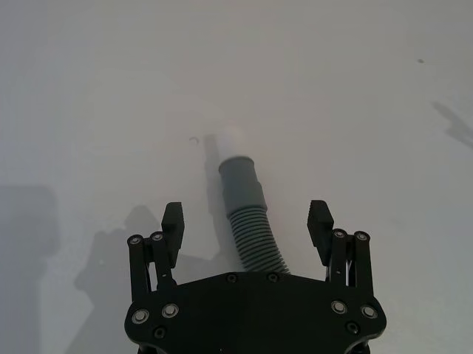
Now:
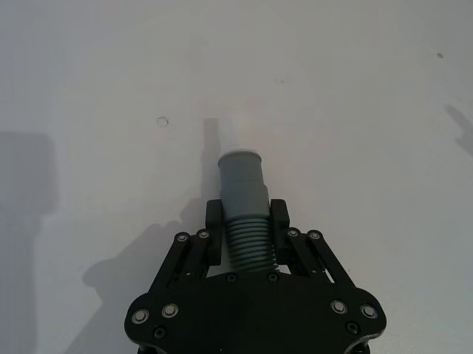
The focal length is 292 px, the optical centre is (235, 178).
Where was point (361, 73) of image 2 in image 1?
[354, 84]
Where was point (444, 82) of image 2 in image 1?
[427, 83]
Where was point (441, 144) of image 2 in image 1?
[431, 135]
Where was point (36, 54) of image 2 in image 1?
[88, 99]
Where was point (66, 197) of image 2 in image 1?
[126, 208]
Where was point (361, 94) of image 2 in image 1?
[356, 101]
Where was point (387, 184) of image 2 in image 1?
[388, 174]
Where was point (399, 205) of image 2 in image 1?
[400, 190]
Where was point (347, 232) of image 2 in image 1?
[358, 216]
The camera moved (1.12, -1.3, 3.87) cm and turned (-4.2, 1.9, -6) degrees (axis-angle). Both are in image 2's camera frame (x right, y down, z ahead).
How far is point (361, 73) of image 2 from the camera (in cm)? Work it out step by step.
In image 1: (354, 84)
Lens distortion: small
Corrected for the turn = (354, 84) rotated by (4.2, -1.9, 6) degrees = (356, 74)
Disparity in x = 356 - 361 = -5 px, too small to triangulate
Depth ≈ 24.6 cm
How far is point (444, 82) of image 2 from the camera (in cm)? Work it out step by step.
In image 1: (427, 83)
Lens distortion: small
Corrected for the turn = (427, 83) rotated by (4.2, -1.9, 6) degrees = (428, 82)
Disparity in x = 428 - 444 = -16 px
Pixels from centre = 428 - 235 = 193 px
Depth = (focal length * move right - pixels from centre * move ahead) / disparity = (292 * 1.12 - 193 * 3.87) / (-16) = (327.04 - 746.91) / (-16) = -419.87 / (-16) = 26.2 cm
